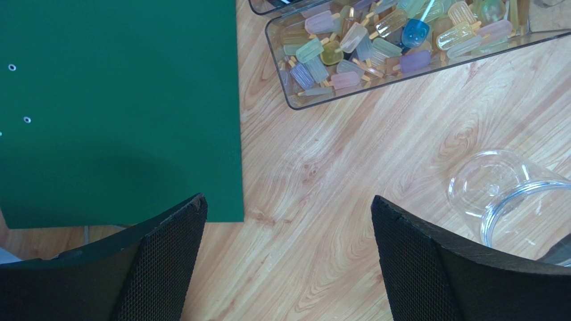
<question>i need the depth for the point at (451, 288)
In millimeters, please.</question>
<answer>74</answer>
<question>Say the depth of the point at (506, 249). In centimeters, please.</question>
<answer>33.5</answer>
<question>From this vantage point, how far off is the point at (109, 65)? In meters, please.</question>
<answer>0.318</answer>
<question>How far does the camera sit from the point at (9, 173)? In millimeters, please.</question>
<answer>330</answer>
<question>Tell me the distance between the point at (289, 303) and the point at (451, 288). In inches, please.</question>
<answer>15.0</answer>
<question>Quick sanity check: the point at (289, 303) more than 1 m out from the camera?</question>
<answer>no</answer>
